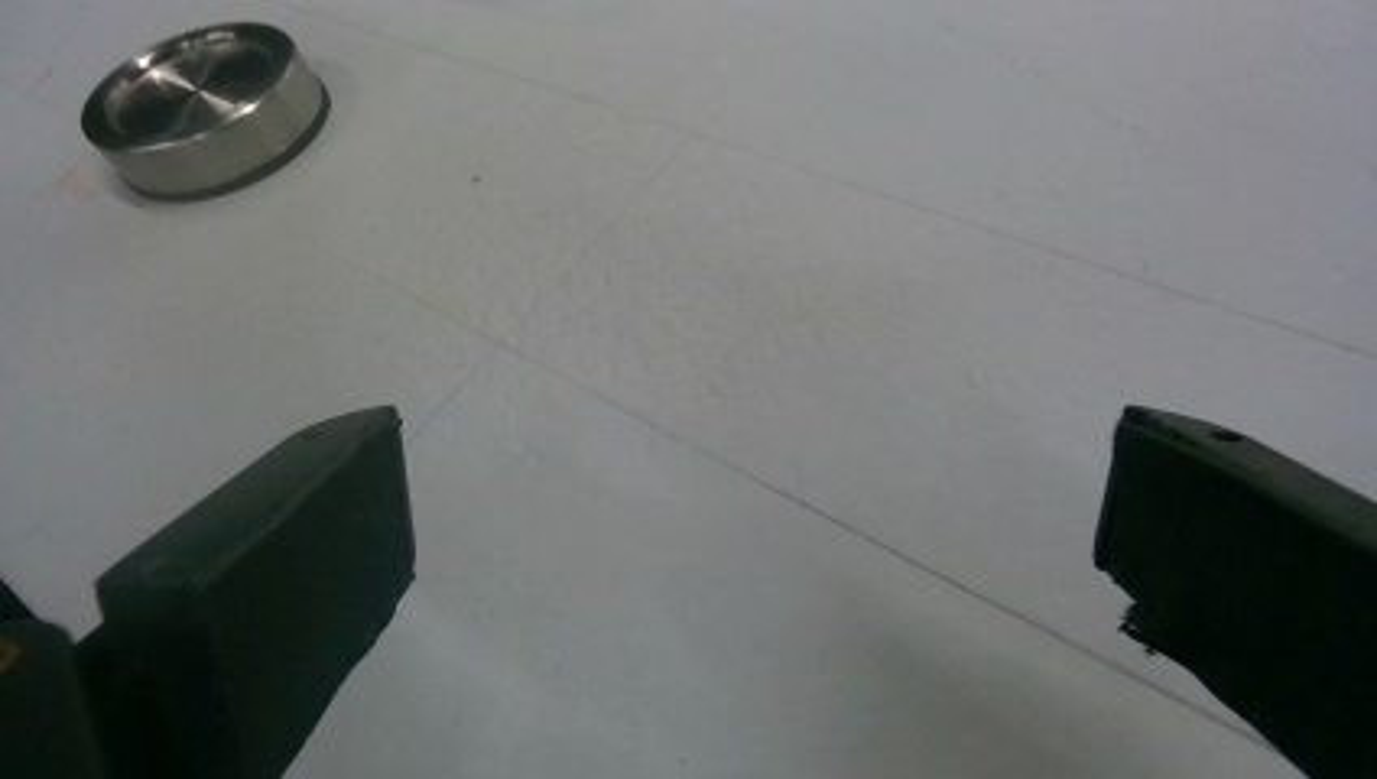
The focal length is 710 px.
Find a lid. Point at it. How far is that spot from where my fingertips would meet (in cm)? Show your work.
Where the fingertips would meet: at (743, 430), depth ≈ 11.2 cm
Lid: at (202, 108), depth ≈ 22.6 cm
Forward = object depth − fingertip depth = 22.6 − 11.2 = 11.4 cm
Right of the fingertips ≈ -16.5 cm
Down from the fingertips ≈ -9.7 cm
Straight-line distance = √(forward² + right² + down²) = √(11.4² + (-16.5)² + (-9.7)²) = 22.3 cm
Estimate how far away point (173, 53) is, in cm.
24.6
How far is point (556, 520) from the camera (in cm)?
15.4
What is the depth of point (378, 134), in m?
0.239
